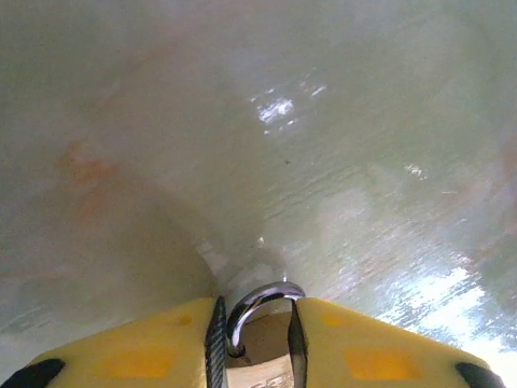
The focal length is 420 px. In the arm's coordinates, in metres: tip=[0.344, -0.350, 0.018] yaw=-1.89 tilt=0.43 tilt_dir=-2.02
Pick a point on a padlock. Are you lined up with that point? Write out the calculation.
Padlock: at (259, 386)
Going straight down, the gripper lands at: (258, 291)
Gap right in the image: about -0.002 m
Gap up in the image: about -0.026 m
Image right, in the arm's axes = (cos(yaw), sin(yaw)) = (cos(-1.89), sin(-1.89)) = (-0.314, -0.949)
Image up, in the arm's axes = (-sin(yaw), cos(yaw)) = (0.949, -0.314)
Move = gap right * image right + gap up * image up = -0.002 * (-0.314, -0.949) + (-0.026) * (0.949, -0.314) = (-0.024, 0.010) m
New position = tip + move = (0.344, -0.350) + (-0.024, 0.010) = (0.320, -0.340) m
Length of the move = sqrt((-0.024)^2 + 0.010^2) = 0.026 m
Lined up (within 0.02 m)? 0.026 >= 0.02, so no
